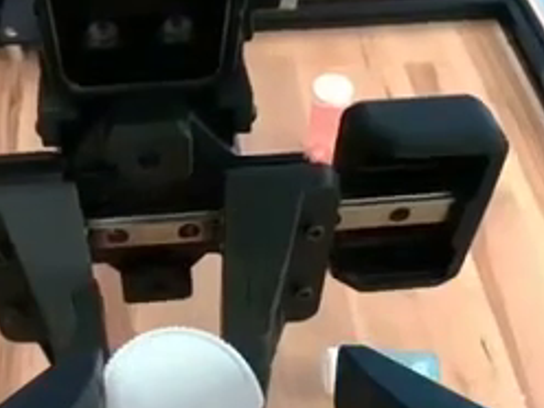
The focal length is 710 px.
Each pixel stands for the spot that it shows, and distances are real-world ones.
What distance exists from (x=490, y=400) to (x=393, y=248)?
0.247 metres

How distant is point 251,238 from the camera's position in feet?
0.594

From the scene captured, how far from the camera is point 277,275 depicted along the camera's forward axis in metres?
0.178

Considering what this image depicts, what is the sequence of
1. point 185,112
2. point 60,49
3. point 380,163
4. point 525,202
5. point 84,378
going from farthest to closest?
point 525,202
point 380,163
point 185,112
point 60,49
point 84,378

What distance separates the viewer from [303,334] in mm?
442

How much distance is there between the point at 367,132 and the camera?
0.680 ft

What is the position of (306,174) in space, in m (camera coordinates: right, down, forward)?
(0.008, -0.007, 0.188)

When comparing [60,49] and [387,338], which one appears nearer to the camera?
[60,49]

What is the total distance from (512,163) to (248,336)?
0.421m

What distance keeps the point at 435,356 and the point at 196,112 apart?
299 millimetres

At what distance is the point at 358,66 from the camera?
61.0 centimetres

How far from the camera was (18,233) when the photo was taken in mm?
159

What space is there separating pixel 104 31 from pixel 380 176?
90mm

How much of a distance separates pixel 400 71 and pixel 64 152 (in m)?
0.467

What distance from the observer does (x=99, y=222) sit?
0.186 metres

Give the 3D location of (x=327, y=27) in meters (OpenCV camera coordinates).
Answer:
(0.045, -0.152, 0.642)

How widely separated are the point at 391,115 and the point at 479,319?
0.286m

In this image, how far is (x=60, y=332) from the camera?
15.2 centimetres

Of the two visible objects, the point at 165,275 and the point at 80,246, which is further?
the point at 165,275

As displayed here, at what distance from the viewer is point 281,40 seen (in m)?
0.628

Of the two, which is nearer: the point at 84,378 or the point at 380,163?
the point at 84,378

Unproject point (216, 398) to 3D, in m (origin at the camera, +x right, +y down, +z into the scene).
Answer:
(-0.009, 0.030, 0.107)

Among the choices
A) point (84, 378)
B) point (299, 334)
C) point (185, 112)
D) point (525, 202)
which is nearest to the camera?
point (84, 378)
